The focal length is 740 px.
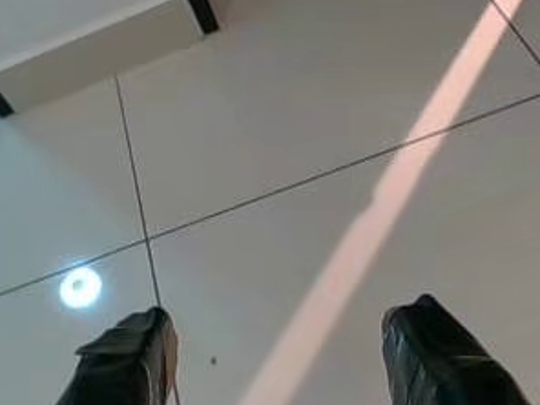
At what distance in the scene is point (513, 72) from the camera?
1.003 meters

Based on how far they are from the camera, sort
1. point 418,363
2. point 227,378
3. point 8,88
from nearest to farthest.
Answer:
point 418,363 → point 227,378 → point 8,88

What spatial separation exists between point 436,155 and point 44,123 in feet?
1.982

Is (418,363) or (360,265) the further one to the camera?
(360,265)

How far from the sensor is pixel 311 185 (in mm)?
973

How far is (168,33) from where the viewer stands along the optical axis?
1.158 meters

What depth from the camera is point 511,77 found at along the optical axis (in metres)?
1.000

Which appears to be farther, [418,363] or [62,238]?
[62,238]

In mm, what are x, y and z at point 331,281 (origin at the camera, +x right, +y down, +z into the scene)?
(72, 96, 890)

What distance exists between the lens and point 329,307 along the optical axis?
0.872 metres

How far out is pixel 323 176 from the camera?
0.978 metres

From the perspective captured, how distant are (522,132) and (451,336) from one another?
905 millimetres

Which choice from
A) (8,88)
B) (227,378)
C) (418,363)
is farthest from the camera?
(8,88)

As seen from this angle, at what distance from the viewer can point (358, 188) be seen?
37.63 inches

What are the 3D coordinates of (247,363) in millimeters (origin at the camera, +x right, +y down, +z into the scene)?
(-26, 189, 854)

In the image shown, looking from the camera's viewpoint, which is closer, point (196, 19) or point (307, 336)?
point (307, 336)

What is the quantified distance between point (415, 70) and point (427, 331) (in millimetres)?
982

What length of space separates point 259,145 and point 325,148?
0.092 metres

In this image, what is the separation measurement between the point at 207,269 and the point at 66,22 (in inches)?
17.46

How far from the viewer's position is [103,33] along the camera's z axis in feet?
3.681

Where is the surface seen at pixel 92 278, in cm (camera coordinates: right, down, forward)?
(-23.5, 10.2, 96.9)

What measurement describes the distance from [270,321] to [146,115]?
40.5 cm

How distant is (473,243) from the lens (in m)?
0.879
